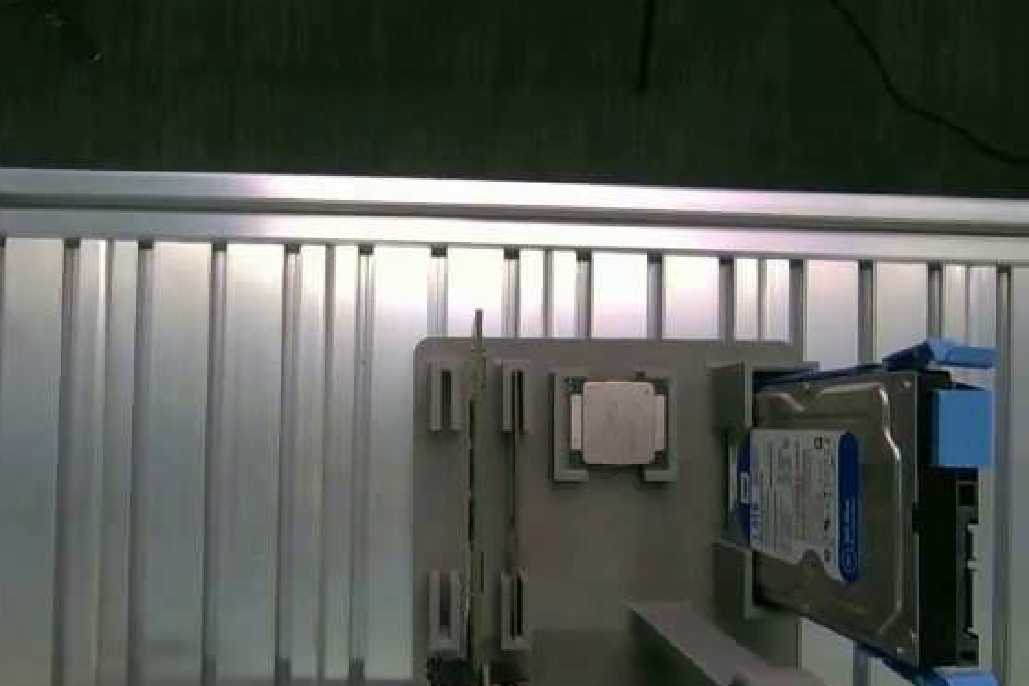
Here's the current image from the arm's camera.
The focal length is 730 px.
(1) So the gripper opens to 0.8 inches. Is the square silver processor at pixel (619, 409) narrow enough for it? Return a boolean.
Solution: False
(2) As the frame is displayed, does the square silver processor sit down or up from the grey parts holder at pixel (615, 538)?
Solution: up
